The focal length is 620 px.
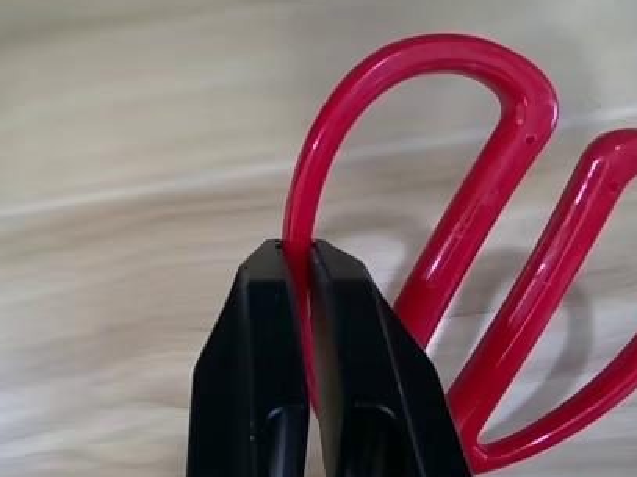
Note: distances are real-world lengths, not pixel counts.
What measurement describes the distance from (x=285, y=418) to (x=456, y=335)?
149 mm

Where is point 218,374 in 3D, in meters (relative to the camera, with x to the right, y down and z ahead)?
(-0.016, 0.021, 0.095)

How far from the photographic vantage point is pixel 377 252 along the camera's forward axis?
0.235 metres

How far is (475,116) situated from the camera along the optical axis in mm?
241

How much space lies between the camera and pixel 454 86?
242 millimetres

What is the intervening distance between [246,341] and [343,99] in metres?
0.064

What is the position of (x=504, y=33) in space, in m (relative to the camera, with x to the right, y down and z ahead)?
(0.071, -0.079, 0.242)

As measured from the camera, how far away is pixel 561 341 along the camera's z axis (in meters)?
0.228

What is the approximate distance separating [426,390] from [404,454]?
1.2 centimetres

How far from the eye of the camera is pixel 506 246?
0.232 m

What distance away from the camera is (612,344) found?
0.225 m

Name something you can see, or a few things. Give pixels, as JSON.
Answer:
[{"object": "red-handled scissors", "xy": [475, 213]}]

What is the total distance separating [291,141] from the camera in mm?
236

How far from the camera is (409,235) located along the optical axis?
235mm
